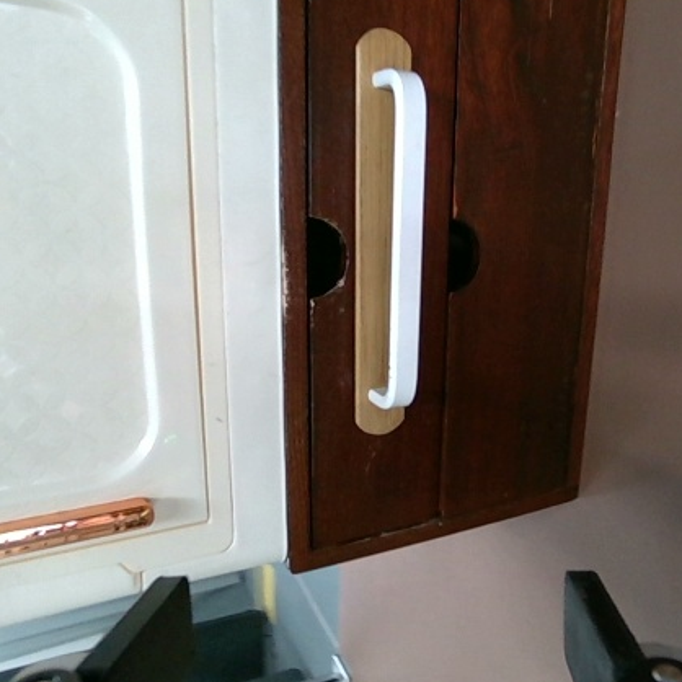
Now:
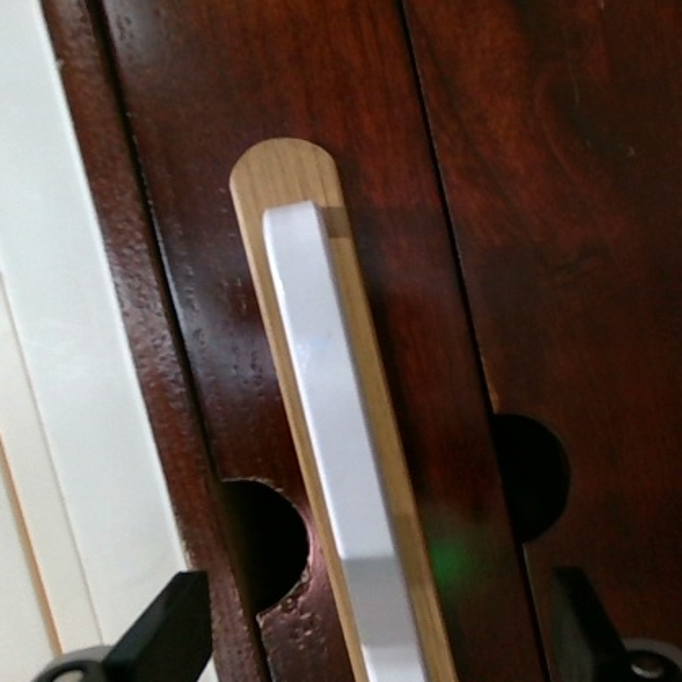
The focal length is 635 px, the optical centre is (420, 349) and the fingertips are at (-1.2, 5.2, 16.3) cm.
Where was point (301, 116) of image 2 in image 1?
[398, 21]
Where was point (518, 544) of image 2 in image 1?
[447, 291]
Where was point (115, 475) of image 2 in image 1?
[253, 196]
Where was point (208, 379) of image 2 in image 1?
[317, 154]
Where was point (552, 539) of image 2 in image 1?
[463, 293]
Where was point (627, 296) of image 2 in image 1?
[525, 175]
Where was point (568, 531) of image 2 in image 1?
[472, 291]
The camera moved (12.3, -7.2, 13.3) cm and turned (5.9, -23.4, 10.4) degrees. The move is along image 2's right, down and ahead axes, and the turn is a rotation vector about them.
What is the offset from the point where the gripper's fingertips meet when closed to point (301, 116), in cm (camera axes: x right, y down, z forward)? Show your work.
Same point in image 1: (398, 21)
Lens distortion: small
Corrected for the turn = (398, 21) rotated by (-5.9, 23.4, -10.4) degrees = (606, 71)
Disparity in x = 606 − 301 = 305 px
Pixels from centre = 606 − 420 = 186 px
Depth = (focal length × move right − pixels from centre × move ahead) ÷ disparity = (635 × 12.3 − 186 × 13.3) ÷ 305 = (7810.5 − 2473.8) ÷ 305 = 5336.7 ÷ 305 = 17.5 cm
Right of the camera = (x − centre x) × depth ÷ focal length = (301 − 420) × 17.5 ÷ 635 = -3.3 cm
Down from the camera = (y − centre y) × depth ÷ focal length = (116 − 349) × 17.5 ÷ 635 = -6.4 cm
From the fingertips = (right, down, depth) − fingertips = (-3.3, -6.4, 17.5) − (-1.2, 5.2, 16.3) = (-2.1, -11.6, 1.2) cm
Would the fingertips close on that exact spot? no
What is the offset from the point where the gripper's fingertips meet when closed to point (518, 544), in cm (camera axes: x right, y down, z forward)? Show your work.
Same point in image 1: (447, 291)
Lens distortion: small
Corrected for the turn = (447, 291) rotated by (-5.9, 23.4, -10.4) degrees = (719, 325)
Disparity in y = 325 − 544 = -219 px
Pixels from centre = 325 − 349 = -24 px
Depth = (focal length × move down − pixels from centre × move ahead) ÷ disparity = (635 × (-7.2) − (-24) × 13.3) ÷ (-219) = (-4572 − (-319.2)) ÷ (-219) = -4252.8 ÷ (-219) = 19.4 cm
Right of the camera = (x − centre x) × depth ÷ focal length = (518 − 420) × 19.4 ÷ 635 = 3.0 cm
Down from the camera = (y − centre y) × depth ÷ focal length = (544 − 349) × 19.4 ÷ 635 = 6.0 cm
From the fingertips = (right, down, depth) − fingertips = (3.0, 6.0, 19.4) − (-1.2, 5.2, 16.3) = (4.2, 0.8, 3.1) cm
Would the fingertips close on that exact spot? no
